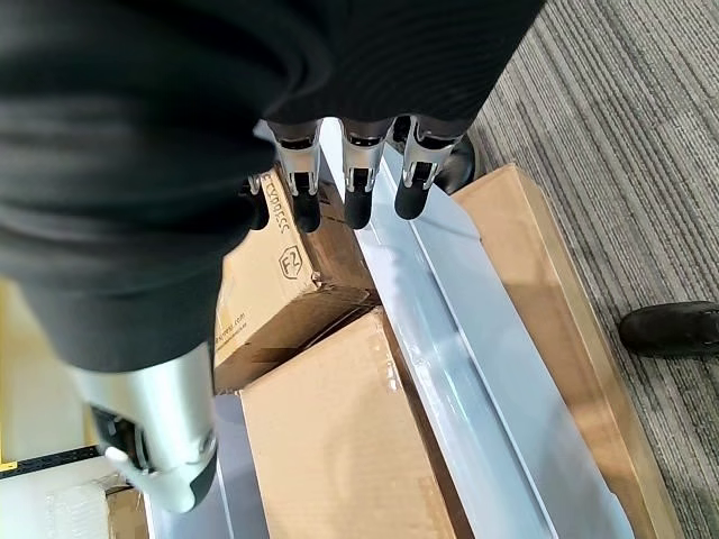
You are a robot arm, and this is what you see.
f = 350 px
What depth would a depth sensor at the camera report for the spot at (346,490)?
27.8 cm

What depth would a depth sensor at the camera report for the spot at (557,131)?
60.5 cm

What depth would a depth sensor at the camera report for the spot at (701,334)?
43.1 cm

